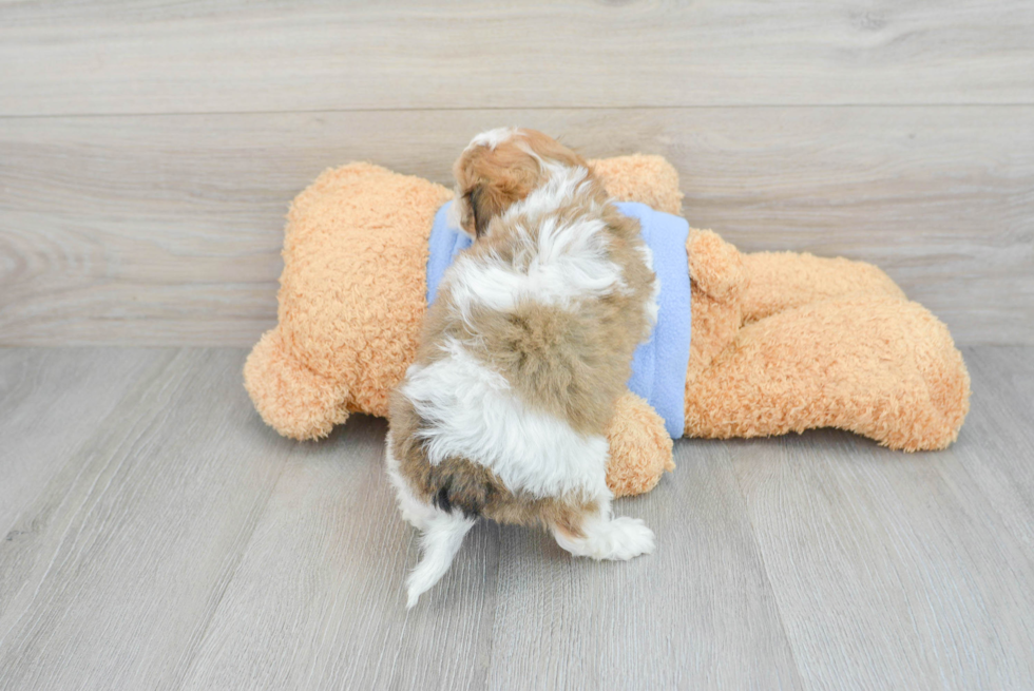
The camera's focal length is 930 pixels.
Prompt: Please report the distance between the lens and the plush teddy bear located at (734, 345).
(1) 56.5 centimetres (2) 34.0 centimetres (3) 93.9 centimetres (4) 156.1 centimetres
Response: 1

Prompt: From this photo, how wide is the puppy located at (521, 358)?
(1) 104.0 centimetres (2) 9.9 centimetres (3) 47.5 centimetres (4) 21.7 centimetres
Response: 2

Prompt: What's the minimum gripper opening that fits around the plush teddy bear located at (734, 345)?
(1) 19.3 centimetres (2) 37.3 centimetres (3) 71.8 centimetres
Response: 1

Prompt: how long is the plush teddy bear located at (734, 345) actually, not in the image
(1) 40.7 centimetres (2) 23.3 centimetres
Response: 1

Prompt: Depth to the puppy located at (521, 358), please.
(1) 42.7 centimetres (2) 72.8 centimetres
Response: 1

